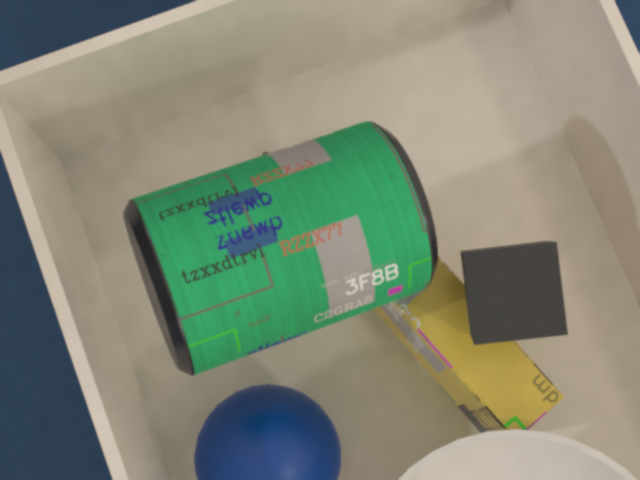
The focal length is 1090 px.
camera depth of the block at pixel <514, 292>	43 centimetres.
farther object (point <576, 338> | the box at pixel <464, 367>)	Point <576, 338>.
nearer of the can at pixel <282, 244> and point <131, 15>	The can at pixel <282, 244>.
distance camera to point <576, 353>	54 centimetres.
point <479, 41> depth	58 centimetres.
